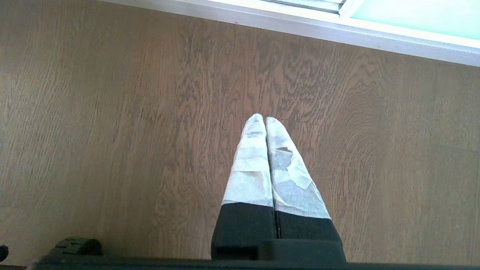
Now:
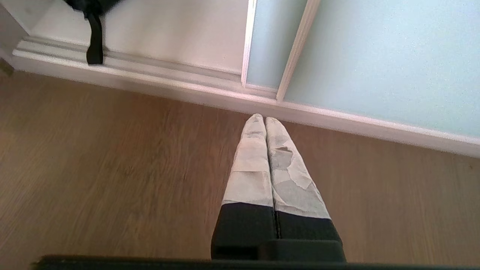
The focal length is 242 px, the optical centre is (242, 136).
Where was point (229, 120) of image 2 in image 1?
[271, 46]
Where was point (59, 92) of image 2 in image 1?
[45, 14]
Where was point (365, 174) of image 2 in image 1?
[439, 113]
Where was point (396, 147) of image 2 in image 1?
out of view
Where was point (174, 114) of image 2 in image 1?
[199, 39]
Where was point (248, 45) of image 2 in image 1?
out of view
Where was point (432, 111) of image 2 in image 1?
out of view
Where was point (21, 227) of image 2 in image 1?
[54, 182]
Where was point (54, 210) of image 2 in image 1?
[83, 164]
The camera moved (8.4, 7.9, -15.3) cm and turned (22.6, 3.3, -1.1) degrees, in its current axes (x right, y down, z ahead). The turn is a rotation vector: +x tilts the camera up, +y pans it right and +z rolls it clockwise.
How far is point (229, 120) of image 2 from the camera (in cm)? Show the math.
Same point in image 1: (271, 46)
Lens distortion: small
Corrected for the turn = (271, 46) rotated by (-22.6, -3.3, 1.1) degrees = (256, 146)
Disparity in x = 256 - 229 = 27 px
Pixels from centre = 256 - 242 = 14 px
Depth = (focal length * move right - pixels from centre * move ahead) / disparity = (242 * 8.4 - 14 * (-15.3)) / 27 = (2032.8 - (-214.2)) / 27 = 2247 / 27 = 83.2 cm
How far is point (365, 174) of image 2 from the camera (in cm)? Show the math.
Same point in image 1: (439, 113)
Lens distortion: small
Corrected for the turn = (439, 113) rotated by (-22.6, -3.3, 1.1) degrees = (424, 213)
Disparity in x = 424 - 365 = 59 px
Pixels from centre = 424 - 242 = 182 px
Depth = (focal length * move right - pixels from centre * move ahead) / disparity = (242 * 8.4 - 182 * (-15.3)) / 59 = (2032.8 - (-2784.6)) / 59 = 4817.4 / 59 = 81.7 cm
